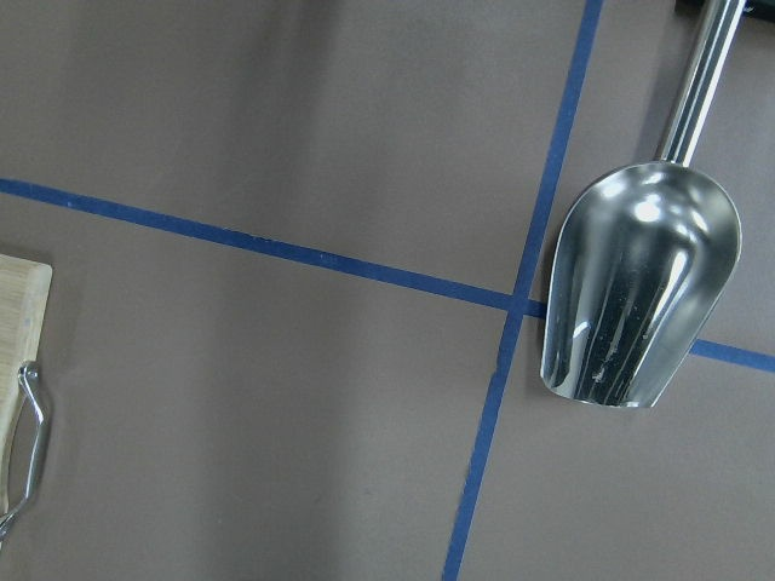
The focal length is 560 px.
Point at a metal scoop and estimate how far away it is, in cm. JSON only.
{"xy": [636, 285], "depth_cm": 32.0}
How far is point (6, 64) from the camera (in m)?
0.348
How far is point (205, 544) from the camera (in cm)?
36.1
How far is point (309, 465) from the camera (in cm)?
35.7
